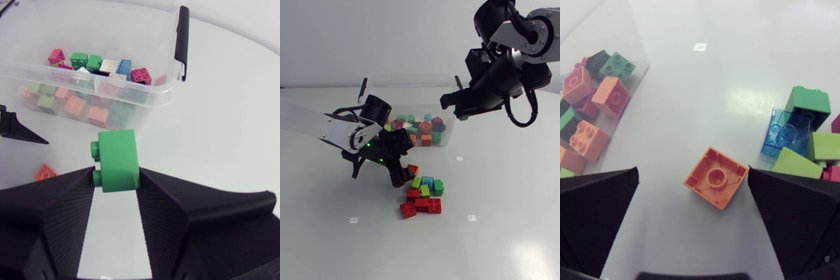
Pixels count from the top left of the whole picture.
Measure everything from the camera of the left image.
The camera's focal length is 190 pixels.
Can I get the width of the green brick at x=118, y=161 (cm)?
2.1 cm
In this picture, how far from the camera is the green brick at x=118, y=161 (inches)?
4.0 in
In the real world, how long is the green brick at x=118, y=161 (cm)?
3.3 cm
